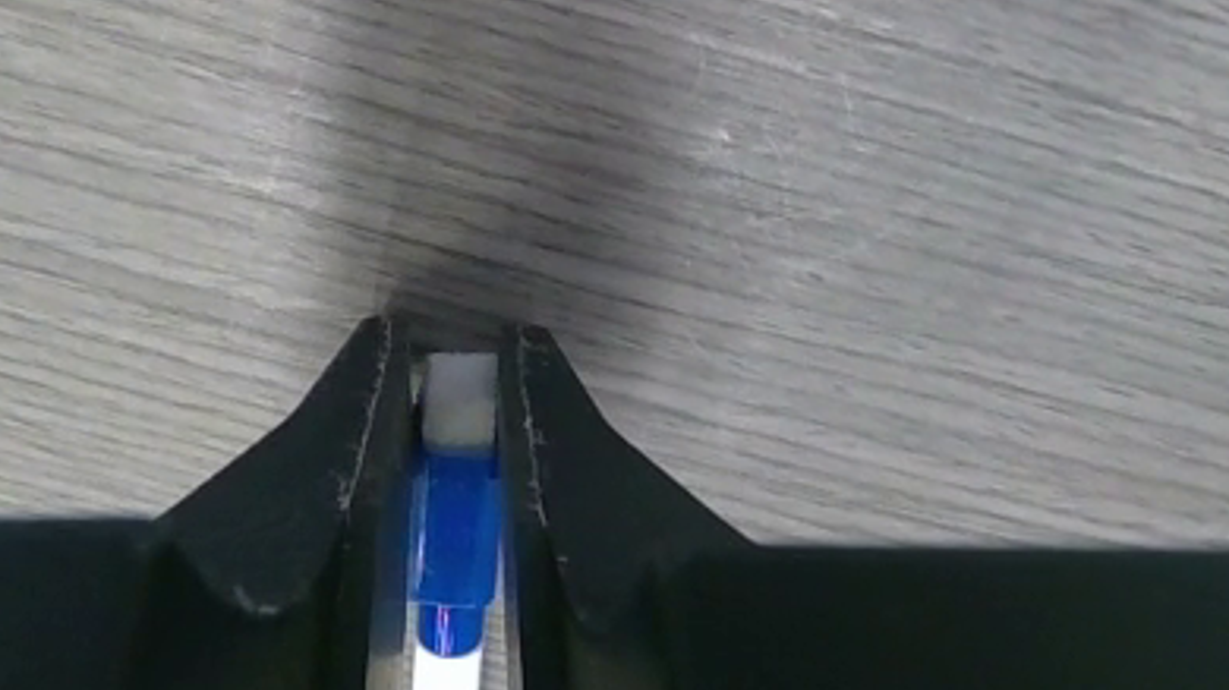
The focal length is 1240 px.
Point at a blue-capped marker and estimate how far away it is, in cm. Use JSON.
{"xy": [458, 502], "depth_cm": 13.9}
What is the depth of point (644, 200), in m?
0.14
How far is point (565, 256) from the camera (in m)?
0.15
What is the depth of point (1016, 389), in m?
0.15
